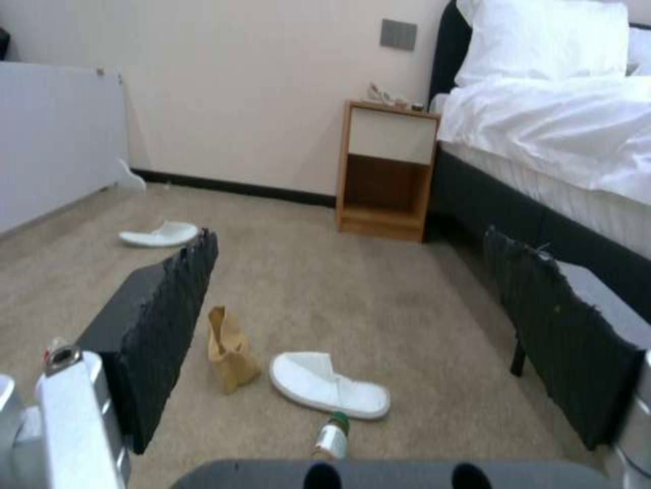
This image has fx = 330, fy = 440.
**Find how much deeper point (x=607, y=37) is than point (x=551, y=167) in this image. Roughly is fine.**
~0.7 meters

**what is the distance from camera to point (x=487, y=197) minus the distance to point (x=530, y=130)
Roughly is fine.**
~0.2 meters

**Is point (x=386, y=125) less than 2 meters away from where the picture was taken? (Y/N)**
Y

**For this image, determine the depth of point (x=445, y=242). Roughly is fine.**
~1.5 meters

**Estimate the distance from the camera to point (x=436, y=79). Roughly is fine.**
~1.6 meters

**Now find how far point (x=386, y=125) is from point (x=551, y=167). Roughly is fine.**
~0.8 meters

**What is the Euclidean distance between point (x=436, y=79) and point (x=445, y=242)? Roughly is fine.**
~0.6 meters

